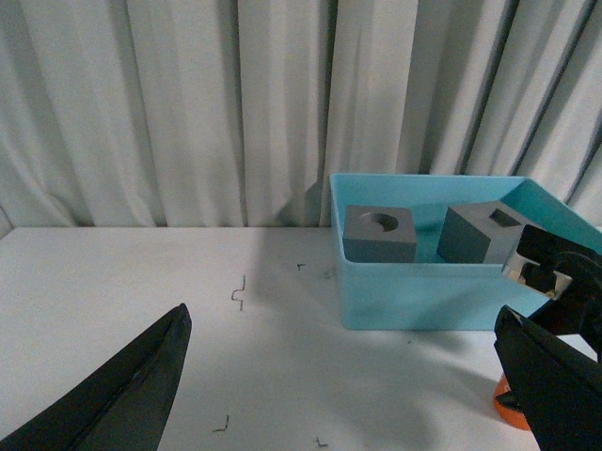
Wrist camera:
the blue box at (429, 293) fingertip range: 33 centimetres
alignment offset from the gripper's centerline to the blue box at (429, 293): right: 13 centimetres and down: 19 centimetres
